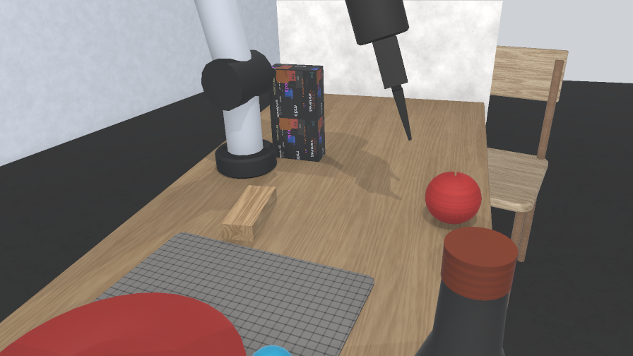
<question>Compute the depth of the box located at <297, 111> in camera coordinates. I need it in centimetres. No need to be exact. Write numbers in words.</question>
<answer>Eighty-two centimetres</answer>
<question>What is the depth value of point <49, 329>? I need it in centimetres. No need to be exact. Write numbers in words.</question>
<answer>Forty-seven centimetres</answer>
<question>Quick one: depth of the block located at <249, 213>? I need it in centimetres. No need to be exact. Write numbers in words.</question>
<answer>Sixty-four centimetres</answer>
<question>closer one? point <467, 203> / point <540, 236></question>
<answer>Point <467, 203></answer>
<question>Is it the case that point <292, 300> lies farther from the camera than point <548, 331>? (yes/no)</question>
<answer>No</answer>
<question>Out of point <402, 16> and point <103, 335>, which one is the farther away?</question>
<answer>Point <402, 16></answer>
